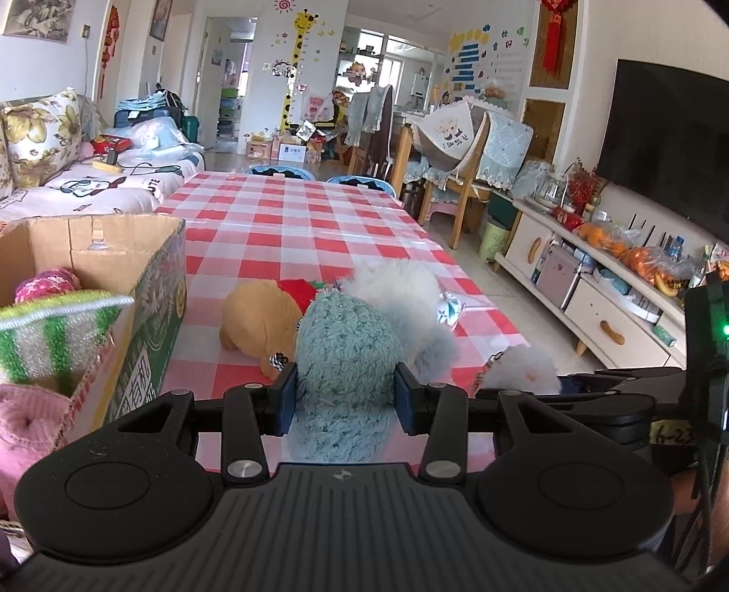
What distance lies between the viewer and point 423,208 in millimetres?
2102

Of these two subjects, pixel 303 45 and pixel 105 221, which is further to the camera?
pixel 303 45

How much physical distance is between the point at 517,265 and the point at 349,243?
48.96 inches

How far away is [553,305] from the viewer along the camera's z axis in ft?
3.95

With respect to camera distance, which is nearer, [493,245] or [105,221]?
[105,221]

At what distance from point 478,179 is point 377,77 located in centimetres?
324.6

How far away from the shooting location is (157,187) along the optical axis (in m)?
0.95

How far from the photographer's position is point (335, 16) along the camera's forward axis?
9.760 feet

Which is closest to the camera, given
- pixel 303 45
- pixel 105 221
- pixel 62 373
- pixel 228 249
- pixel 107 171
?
pixel 62 373

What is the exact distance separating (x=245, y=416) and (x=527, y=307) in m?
1.54

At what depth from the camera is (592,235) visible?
1005mm

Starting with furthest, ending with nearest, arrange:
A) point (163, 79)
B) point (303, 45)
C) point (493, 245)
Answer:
point (303, 45)
point (163, 79)
point (493, 245)

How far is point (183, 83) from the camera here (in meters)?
3.00

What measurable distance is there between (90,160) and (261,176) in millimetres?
959

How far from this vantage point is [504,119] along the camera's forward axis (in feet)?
4.81

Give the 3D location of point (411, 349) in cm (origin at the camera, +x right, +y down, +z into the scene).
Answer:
(4.8, 4.4, 24.3)

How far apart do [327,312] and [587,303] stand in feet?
4.21

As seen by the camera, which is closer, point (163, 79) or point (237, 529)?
point (237, 529)

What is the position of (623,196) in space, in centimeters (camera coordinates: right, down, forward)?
(123.2, -40.7, 108.0)

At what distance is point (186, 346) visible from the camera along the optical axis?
0.27 meters

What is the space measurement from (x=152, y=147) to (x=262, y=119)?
2.49 metres

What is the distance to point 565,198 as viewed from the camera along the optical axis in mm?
1291

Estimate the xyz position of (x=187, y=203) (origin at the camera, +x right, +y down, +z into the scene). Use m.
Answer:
(-0.304, -0.163, 0.587)
